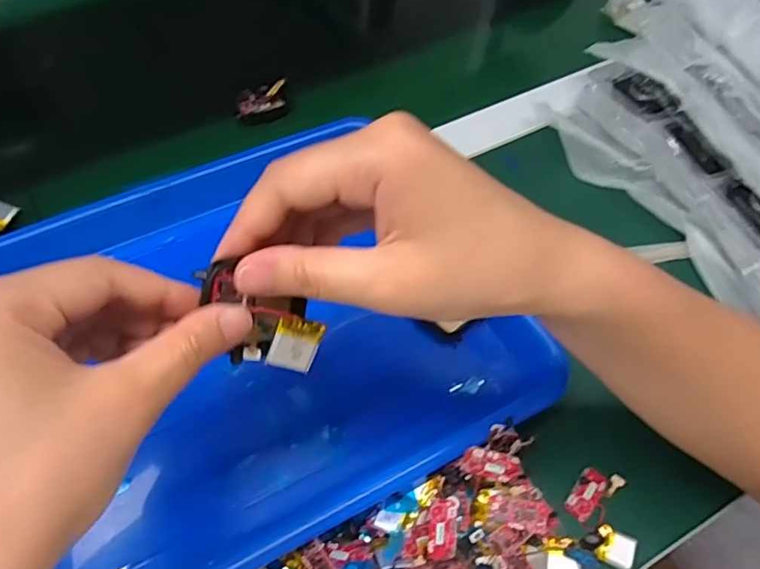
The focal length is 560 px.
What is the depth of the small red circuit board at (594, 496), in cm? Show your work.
Edges: (616, 474), (582, 526)
Real span ≈ 3.6 cm
Span in the image = √((616 - 582)² + (526 - 474)²) = 62 px
Distance from the camera = focal length × real span / span in the image = 560 × 3.6 / 62 = 32.5 cm
